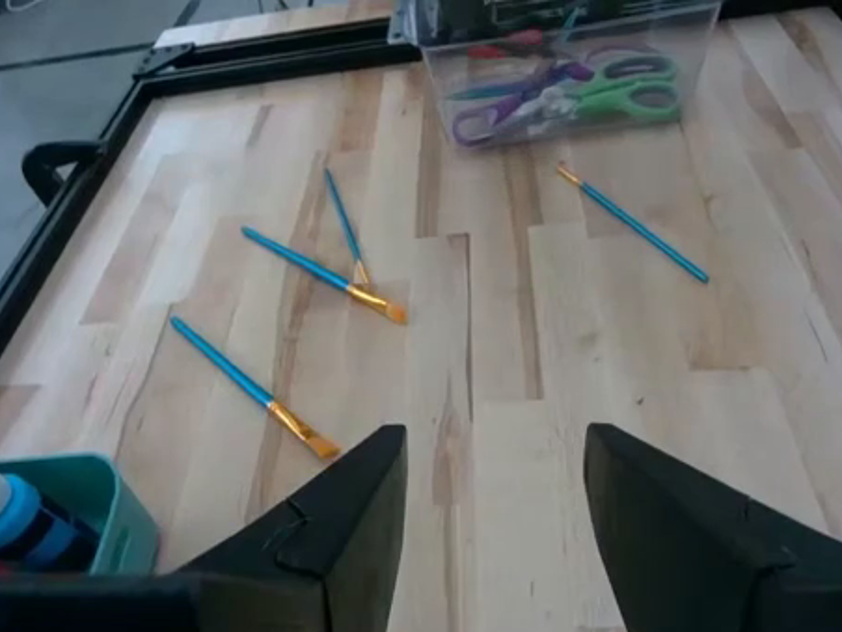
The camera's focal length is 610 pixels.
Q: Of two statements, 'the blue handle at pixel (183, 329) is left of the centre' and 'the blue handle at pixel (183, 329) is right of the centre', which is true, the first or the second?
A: the first
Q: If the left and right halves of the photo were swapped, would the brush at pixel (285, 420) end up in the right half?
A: yes
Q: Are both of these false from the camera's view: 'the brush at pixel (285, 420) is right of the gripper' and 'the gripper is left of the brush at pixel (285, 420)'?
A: yes
